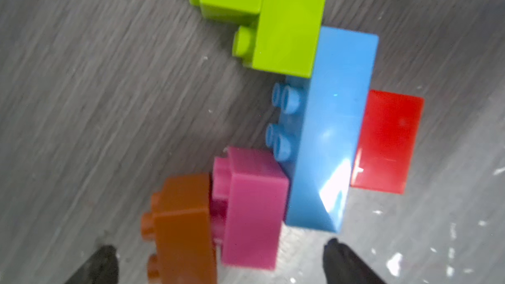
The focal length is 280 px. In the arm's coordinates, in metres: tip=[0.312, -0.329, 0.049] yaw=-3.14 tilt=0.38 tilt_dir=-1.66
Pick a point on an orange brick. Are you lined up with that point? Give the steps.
Orange brick: at (184, 239)
Where the gripper would land: (215, 263)
Offset right in the image ≈ -0.010 m
Offset up in the image ≈ 0.011 m
Image right, in the arm's axes = (cos(yaw), sin(yaw)) = (cos(-3.14), sin(-3.14)) = (-1.000, -0.002)
Image up, in the arm's axes = (-sin(yaw), cos(yaw)) = (0.002, -1.000)
Move = offset right × image right + offset up × image up = -0.010 × (-1.000, -0.002) + 0.011 × (0.002, -1.000) = (0.010, -0.011) m
Goal = tip + move = (0.312, -0.329) + (0.010, -0.011) = (0.322, -0.340) m
Length of the move = √(0.010² + (-0.011)²) = 0.015 m
Lined up (within 0.02 m)? 0.015 < 0.02, so yes
